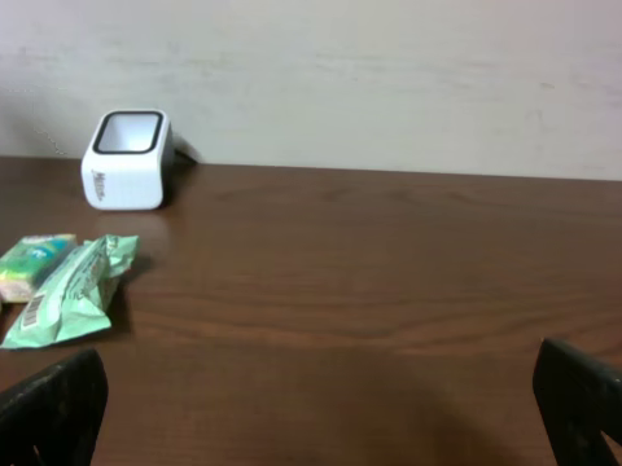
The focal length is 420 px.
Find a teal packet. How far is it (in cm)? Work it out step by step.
Position in the image: (64, 312)
Edges: (44, 346), (128, 237)
Size in pixels = √((128 − 44)² + (346 − 237)²) = 138 px
Actual size ≈ 10.5 cm
Depth = focal length × actual size ÷ size in pixels = 420 × 10.5 ÷ 138 = 32.0 cm
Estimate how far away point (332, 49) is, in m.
0.534
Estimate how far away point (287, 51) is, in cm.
53.7
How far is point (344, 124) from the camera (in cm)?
58.3
